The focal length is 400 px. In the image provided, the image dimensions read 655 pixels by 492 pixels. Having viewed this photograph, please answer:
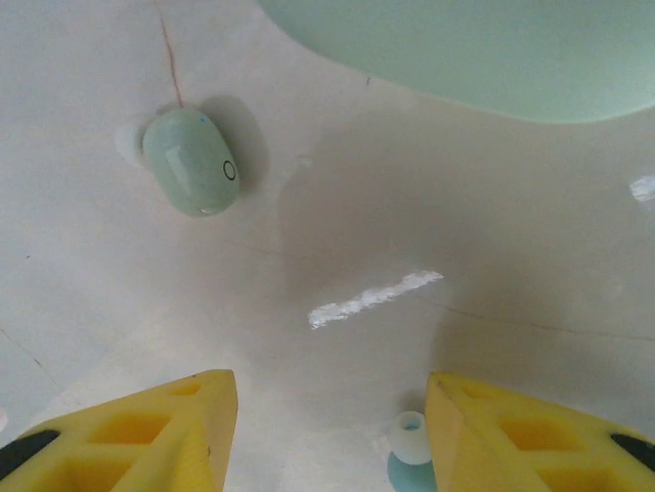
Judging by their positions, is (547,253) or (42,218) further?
(42,218)

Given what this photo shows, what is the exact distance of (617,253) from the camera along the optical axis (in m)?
0.071

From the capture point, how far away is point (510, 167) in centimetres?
7.0

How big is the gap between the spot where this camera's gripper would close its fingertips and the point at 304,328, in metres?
0.017

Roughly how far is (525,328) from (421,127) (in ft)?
0.156

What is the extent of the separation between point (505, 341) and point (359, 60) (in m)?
0.065

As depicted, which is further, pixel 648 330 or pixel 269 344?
pixel 269 344

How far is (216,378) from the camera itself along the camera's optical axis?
0.275 ft

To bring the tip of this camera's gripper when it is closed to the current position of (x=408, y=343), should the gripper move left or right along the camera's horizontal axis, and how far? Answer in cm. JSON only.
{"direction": "right", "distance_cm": 1.8}

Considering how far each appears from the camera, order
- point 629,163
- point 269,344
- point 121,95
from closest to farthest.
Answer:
1. point 629,163
2. point 121,95
3. point 269,344

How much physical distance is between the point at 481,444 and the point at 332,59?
68mm

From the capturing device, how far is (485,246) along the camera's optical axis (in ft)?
0.255

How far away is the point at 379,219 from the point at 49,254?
0.103 metres

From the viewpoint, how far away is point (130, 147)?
0.092m

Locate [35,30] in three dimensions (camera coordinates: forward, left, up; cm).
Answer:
(8.5, 6.2, 4.6)

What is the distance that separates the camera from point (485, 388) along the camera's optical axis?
0.262 feet

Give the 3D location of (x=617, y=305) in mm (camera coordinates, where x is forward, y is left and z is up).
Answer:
(76, -55, -11)

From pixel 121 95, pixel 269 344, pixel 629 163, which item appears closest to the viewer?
pixel 629 163

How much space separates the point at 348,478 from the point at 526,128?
11.7 cm

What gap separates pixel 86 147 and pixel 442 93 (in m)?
0.083

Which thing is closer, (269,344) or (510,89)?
(510,89)

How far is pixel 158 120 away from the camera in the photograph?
7.7cm

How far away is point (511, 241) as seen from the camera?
7.6 cm

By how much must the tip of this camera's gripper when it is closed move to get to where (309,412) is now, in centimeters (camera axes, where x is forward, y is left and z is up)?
(2.5, 0.6, -1.6)

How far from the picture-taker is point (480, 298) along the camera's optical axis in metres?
0.084

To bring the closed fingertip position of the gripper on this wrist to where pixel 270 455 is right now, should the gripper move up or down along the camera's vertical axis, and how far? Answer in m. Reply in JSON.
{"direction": "down", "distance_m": 0.038}

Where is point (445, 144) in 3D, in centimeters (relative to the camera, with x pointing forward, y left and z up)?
(7.1, -2.1, 1.8)
